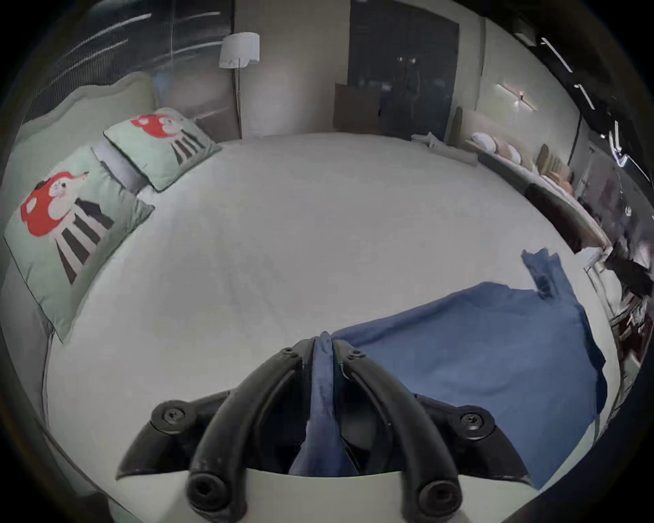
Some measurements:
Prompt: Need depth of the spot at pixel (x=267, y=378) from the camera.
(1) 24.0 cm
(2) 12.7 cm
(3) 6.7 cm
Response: 3

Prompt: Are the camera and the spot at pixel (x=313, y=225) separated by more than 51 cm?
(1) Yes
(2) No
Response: 2

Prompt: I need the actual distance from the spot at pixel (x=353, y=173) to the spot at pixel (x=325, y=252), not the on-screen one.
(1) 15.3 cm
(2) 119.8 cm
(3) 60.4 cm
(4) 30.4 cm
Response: 4

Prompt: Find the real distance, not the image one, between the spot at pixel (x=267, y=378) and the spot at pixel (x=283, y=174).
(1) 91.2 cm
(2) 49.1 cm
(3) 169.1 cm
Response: 2

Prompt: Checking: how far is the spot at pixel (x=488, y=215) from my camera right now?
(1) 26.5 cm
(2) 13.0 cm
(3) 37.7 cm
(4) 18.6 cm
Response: 3

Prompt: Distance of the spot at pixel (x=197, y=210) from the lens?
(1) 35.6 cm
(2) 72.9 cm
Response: 1

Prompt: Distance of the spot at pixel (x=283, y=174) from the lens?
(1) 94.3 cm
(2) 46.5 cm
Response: 2

